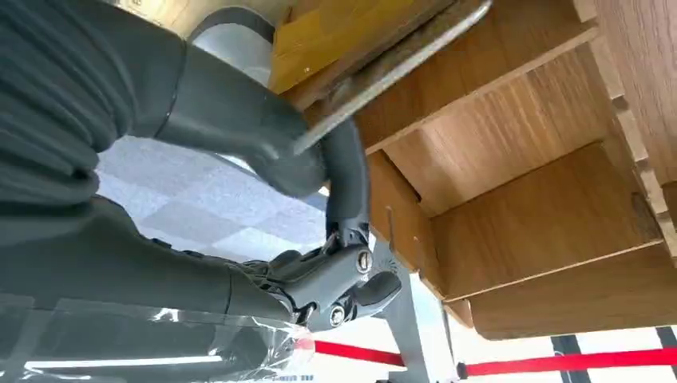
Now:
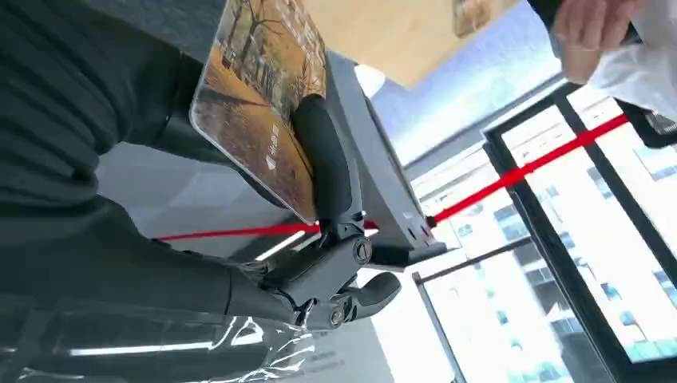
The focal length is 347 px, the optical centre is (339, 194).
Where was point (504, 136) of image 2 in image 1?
hidden
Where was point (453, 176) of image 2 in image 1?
hidden
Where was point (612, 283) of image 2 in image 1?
out of view
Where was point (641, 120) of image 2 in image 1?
out of view
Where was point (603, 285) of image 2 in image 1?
out of view
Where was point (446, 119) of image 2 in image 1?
hidden
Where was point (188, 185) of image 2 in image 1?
[234, 235]
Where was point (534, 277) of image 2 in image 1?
out of view
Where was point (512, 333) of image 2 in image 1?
out of view
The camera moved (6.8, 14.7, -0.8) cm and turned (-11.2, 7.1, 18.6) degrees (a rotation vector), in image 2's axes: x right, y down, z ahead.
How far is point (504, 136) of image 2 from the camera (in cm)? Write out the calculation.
Match in image 1: hidden, so can't triangulate
Depth ~ 345.8 cm
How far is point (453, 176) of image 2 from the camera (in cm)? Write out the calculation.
Match in image 1: hidden, so can't triangulate
Depth ~ 369.8 cm
